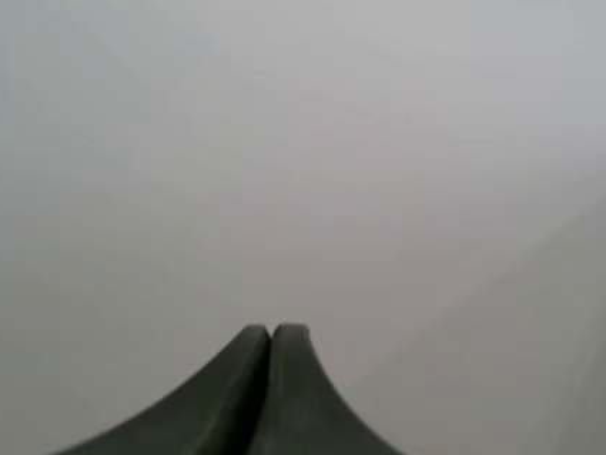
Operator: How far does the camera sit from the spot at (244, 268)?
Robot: 441 mm.
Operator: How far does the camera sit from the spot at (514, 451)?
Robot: 500 mm.
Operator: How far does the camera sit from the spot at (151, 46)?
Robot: 403 mm.
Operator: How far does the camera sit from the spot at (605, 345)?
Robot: 491 mm.
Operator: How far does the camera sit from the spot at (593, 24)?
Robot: 437 mm.
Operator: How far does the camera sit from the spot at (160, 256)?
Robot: 432 mm.
